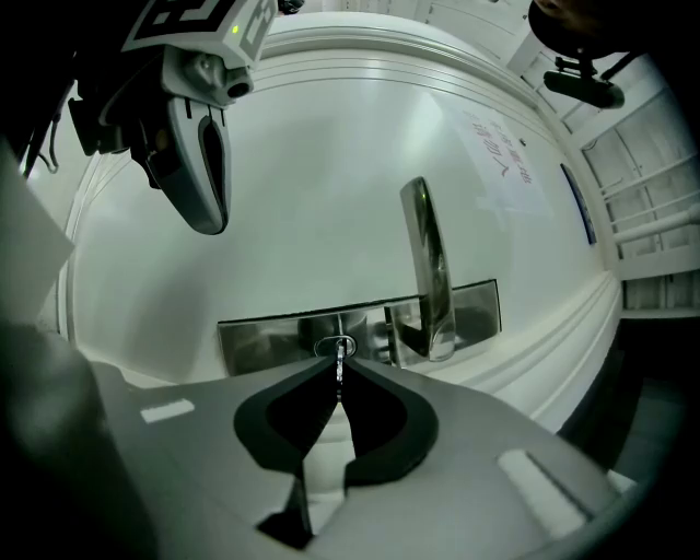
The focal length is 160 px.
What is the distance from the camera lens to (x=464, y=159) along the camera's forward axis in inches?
7.39

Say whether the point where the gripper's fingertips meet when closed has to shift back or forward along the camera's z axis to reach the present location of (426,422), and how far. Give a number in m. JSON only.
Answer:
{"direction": "back", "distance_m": 0.064}

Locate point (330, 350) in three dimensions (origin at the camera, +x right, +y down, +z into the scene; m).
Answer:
(-0.017, 0.069, 0.144)

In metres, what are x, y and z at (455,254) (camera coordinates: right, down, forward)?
(0.126, -0.026, 0.174)

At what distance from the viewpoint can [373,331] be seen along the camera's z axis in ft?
0.482

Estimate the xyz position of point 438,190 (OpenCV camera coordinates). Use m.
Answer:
(0.113, -0.109, 0.181)

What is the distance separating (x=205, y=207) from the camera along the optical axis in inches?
3.51

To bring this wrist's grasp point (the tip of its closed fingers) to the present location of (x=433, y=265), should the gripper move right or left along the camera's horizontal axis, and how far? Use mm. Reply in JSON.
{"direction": "right", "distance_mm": 61}

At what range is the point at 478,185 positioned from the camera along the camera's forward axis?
7.25 inches

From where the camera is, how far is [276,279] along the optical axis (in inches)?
6.42

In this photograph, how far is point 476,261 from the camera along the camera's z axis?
174mm

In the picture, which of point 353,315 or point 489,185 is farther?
point 489,185

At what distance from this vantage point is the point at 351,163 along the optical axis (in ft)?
0.593

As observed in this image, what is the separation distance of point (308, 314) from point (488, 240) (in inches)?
9.48

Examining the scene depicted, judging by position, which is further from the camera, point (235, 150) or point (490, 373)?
point (235, 150)

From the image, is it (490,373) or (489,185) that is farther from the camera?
(489,185)

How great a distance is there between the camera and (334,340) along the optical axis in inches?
5.74

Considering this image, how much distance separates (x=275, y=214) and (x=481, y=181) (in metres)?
0.291

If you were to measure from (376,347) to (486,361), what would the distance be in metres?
0.138

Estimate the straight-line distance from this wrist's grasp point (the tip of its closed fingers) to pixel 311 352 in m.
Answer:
0.050

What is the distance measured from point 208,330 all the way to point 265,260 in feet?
0.355

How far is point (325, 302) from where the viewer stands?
162mm

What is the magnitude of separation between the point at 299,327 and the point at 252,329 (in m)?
0.050

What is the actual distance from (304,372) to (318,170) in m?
0.206

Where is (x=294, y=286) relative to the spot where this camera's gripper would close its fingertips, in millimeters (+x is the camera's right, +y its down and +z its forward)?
(-48, -43, 57)
